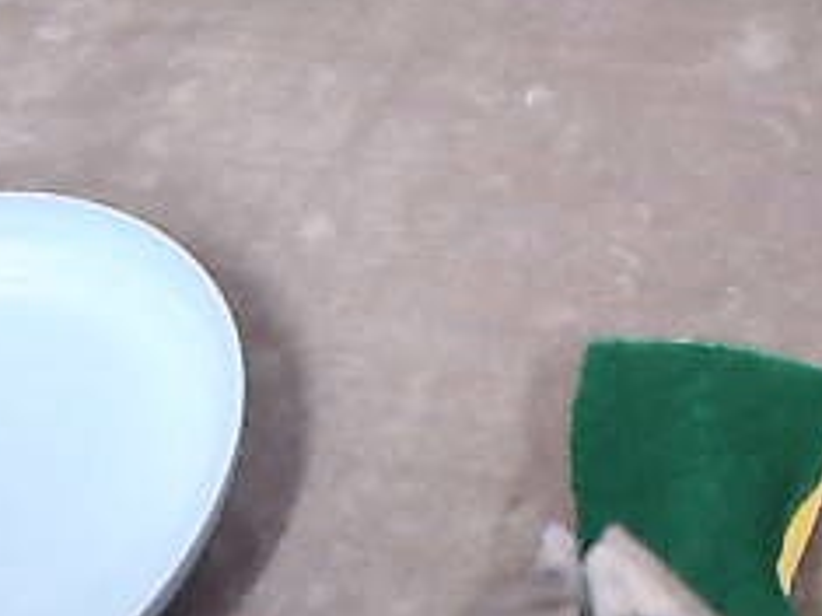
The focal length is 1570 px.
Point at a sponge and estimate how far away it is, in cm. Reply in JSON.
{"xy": [704, 446], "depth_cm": 36.9}
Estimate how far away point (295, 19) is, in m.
0.55
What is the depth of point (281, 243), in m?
0.48
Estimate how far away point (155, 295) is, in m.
0.45
